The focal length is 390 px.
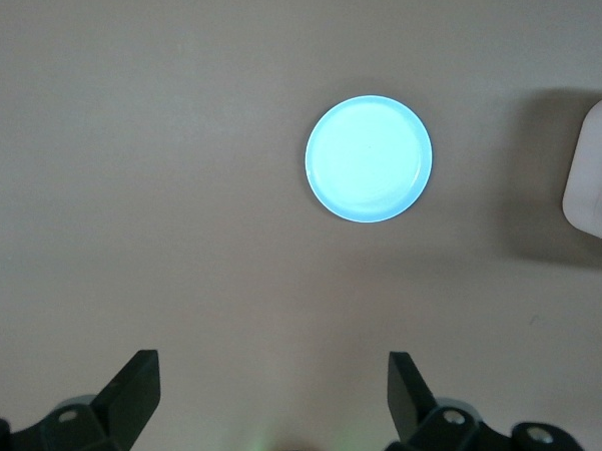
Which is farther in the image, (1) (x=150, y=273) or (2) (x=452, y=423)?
(1) (x=150, y=273)

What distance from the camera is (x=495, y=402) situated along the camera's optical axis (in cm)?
65.7

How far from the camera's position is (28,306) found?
67.4cm

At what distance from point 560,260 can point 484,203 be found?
0.152m

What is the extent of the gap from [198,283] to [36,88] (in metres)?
0.398

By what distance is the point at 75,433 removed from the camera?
9.6 centimetres

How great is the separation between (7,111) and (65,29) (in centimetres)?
16.3

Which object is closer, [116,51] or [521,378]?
[116,51]

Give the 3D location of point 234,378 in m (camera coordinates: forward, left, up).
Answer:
(0.677, 0.116, -0.268)

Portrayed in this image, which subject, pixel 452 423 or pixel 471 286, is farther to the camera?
pixel 471 286

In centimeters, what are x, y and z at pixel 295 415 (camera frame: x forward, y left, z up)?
(68.4, 0.9, -33.7)

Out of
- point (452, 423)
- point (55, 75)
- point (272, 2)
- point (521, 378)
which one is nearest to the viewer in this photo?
point (452, 423)

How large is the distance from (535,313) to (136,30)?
762 millimetres

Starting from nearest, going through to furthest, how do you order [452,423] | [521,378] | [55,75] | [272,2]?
[452,423] < [272,2] < [55,75] < [521,378]

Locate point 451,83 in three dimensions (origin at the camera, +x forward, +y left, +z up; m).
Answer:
(0.565, -0.219, 0.207)

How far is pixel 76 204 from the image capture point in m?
0.634

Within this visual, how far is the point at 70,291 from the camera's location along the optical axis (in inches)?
26.13

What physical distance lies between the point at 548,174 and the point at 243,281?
1.637 feet

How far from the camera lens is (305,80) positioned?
57.6 centimetres

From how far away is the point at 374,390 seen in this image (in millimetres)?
666

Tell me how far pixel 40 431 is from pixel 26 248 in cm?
68.4

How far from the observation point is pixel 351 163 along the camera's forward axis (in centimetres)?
59.1

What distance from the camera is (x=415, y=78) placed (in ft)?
1.860
